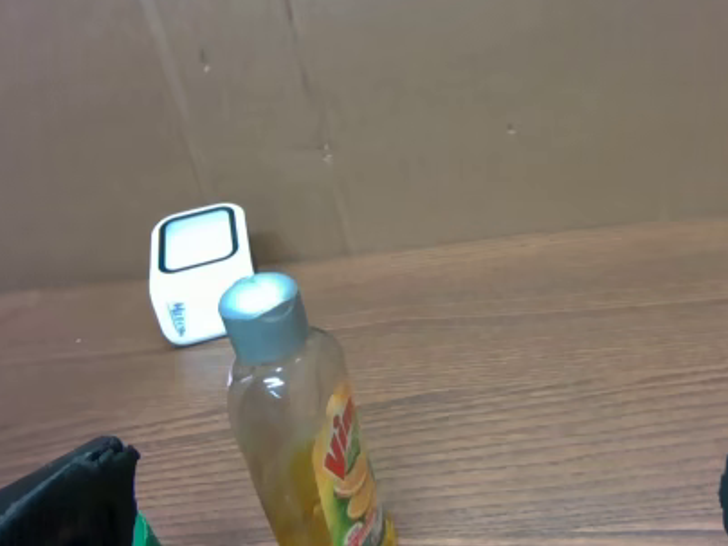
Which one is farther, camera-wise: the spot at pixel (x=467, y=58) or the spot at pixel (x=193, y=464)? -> the spot at pixel (x=467, y=58)
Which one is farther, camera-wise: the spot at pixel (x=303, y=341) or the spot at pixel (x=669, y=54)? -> the spot at pixel (x=669, y=54)
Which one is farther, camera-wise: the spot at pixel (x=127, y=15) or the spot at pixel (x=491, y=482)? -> the spot at pixel (x=127, y=15)
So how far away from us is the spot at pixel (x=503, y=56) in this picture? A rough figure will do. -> The spot at pixel (x=503, y=56) sits about 54 centimetres away.
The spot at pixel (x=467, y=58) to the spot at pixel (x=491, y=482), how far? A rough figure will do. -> I get 39 centimetres.
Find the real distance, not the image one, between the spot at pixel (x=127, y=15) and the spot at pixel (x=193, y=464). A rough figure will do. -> Around 44 centimetres, point to point.
